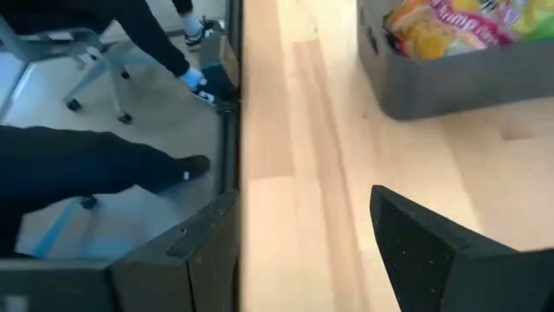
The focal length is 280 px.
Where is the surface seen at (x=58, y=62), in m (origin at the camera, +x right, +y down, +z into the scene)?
(-1.306, -0.565, 1.659)

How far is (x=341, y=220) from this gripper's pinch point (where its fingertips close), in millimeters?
133

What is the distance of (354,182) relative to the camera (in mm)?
246

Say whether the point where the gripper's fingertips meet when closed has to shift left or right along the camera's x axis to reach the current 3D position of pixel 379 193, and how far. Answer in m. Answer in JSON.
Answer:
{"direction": "right", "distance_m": 0.026}

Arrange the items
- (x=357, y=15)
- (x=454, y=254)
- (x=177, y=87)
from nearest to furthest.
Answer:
(x=454, y=254) → (x=357, y=15) → (x=177, y=87)

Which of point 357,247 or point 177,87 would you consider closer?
point 357,247

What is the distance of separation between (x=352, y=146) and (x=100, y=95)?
1594mm

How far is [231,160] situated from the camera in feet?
0.893

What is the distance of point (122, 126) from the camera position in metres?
1.338

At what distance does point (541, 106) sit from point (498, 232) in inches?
5.34

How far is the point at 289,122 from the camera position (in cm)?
28.9

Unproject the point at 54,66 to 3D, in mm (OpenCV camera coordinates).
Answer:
(-1319, -541, 1650)

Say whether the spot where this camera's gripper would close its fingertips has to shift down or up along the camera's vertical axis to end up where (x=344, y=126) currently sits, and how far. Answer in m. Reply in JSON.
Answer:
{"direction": "up", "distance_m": 0.049}

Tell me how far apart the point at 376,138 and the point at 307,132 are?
0.213 ft

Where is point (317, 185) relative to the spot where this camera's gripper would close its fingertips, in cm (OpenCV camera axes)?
(2.4, 0.6, 14.0)

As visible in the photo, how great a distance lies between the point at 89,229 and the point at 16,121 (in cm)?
87.0

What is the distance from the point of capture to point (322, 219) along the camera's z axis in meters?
0.234

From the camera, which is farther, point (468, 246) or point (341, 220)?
point (341, 220)

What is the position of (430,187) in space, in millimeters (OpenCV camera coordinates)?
(128, 25, 234)

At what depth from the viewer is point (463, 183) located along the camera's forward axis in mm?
231

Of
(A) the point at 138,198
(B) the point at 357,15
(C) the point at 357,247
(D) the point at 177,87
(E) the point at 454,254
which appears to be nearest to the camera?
(E) the point at 454,254

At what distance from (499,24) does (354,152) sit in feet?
0.464

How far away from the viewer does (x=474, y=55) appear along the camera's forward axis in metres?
0.204

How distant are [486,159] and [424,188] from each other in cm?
6.1

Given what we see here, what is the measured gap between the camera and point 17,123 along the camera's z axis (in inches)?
57.18

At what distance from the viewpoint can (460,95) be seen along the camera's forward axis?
0.242m
